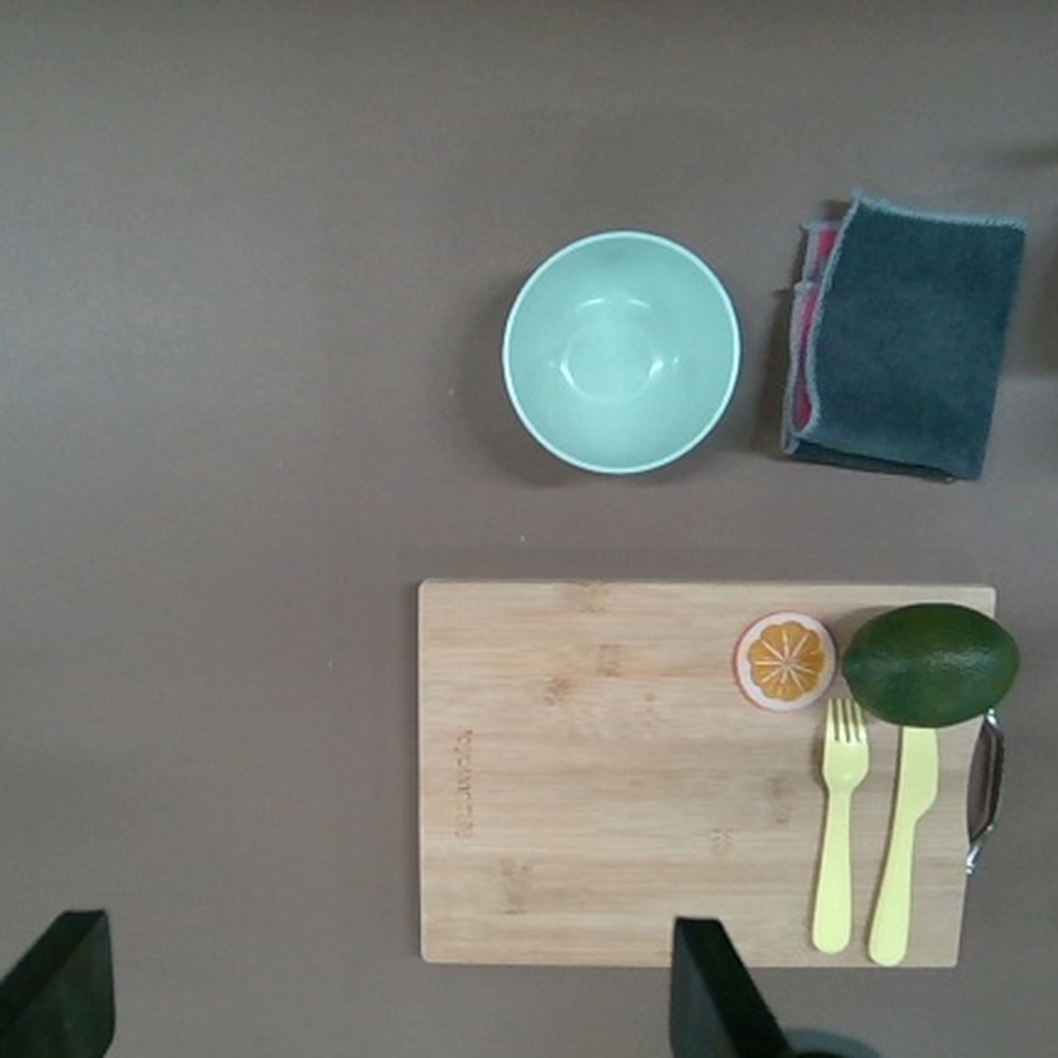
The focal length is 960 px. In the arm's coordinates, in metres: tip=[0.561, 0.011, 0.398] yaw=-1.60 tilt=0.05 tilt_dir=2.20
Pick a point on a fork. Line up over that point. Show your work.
Fork: at (842, 727)
Where the gripper would land: (463, 599)
Error right in the image ~ 0.218 m
Error up in the image ~ -0.075 m
Image right, in the arm's axes = (cos(yaw), sin(yaw)) = (cos(-1.60), sin(-1.60)) = (-0.029, -1.000)
Image up, in the arm's axes = (-sin(yaw), cos(yaw)) = (1.000, -0.029)
Move = error right * image right + error up * image up = 0.218 * (-0.029, -1.000) + (-0.075) * (1.000, -0.029) = (-0.081, -0.216) m
Goal = tip + move = (0.561, 0.011) + (-0.081, -0.216) = (0.480, -0.205) m
Length of the move = sqrt((-0.081)**2 + (-0.216)**2) = 0.231 m
Lined up before moving (within 0.02 m)? 0.231 >= 0.02, so no
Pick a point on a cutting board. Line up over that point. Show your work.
Cutting board: at (608, 793)
Where the gripper would land: (463, 599)
Error right in the image ~ 0.085 m
Error up in the image ~ -0.118 m
Image right, in the arm's axes = (cos(yaw), sin(yaw)) = (cos(-1.60), sin(-1.60)) = (-0.029, -1.000)
Image up, in the arm's axes = (-sin(yaw), cos(yaw)) = (1.000, -0.029)
Move = error right * image right + error up * image up = 0.085 * (-0.029, -1.000) + (-0.118) * (1.000, -0.029) = (-0.120, -0.082) m
Goal = tip + move = (0.561, 0.011) + (-0.120, -0.082) = (0.441, -0.071) m
Length of the move = sqrt((-0.120)**2 + (-0.082)**2) = 0.145 m
Lined up before moving (within 0.02 m)? 0.145 >= 0.02, so no
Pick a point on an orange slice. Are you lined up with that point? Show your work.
Orange slice: at (788, 650)
Where the gripper would land: (463, 599)
Error right in the image ~ 0.185 m
Error up in the image ~ -0.030 m
Image right, in the arm's axes = (cos(yaw), sin(yaw)) = (cos(-1.60), sin(-1.60)) = (-0.029, -1.000)
Image up, in the arm's axes = (-sin(yaw), cos(yaw)) = (1.000, -0.029)
Move = error right * image right + error up * image up = 0.185 * (-0.029, -1.000) + (-0.030) * (1.000, -0.029) = (-0.035, -0.184) m
Goal = tip + move = (0.561, 0.011) + (-0.035, -0.184) = (0.526, -0.173) m
Length of the move = sqrt((-0.035)**2 + (-0.184)**2) = 0.187 m
Lined up (within 0.02 m)? 0.187 >= 0.02, so no
